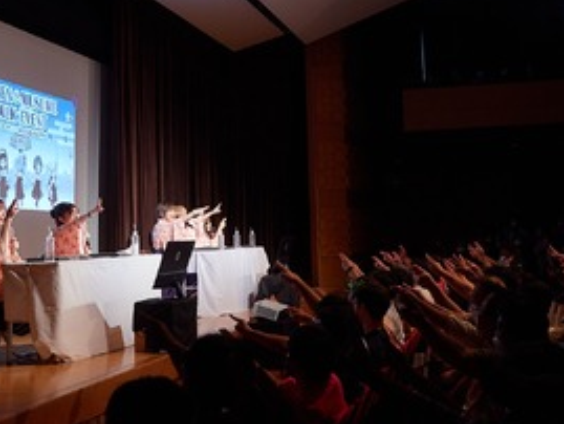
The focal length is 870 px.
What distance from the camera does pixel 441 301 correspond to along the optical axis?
210 inches

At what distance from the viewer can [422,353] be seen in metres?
4.32

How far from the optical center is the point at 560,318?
5870mm

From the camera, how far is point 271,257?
1298 cm

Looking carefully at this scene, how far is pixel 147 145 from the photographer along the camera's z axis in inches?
396

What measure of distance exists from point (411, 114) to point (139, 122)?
214 inches

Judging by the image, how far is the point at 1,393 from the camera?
4207 millimetres

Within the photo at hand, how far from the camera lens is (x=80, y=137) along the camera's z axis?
9078 millimetres

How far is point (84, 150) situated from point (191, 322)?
416 centimetres

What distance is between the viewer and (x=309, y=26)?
39.8 feet

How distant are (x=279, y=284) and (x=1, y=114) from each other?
9.35 ft

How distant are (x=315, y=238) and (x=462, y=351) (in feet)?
34.9

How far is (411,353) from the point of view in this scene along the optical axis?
3752mm

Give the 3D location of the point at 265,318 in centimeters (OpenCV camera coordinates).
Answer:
(-10, 66, 563)

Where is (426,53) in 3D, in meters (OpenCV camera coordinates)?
(2.53, -2.76, 14.93)

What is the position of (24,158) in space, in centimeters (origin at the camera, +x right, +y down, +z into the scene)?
(-223, -48, 781)

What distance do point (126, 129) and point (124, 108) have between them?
0.75 ft
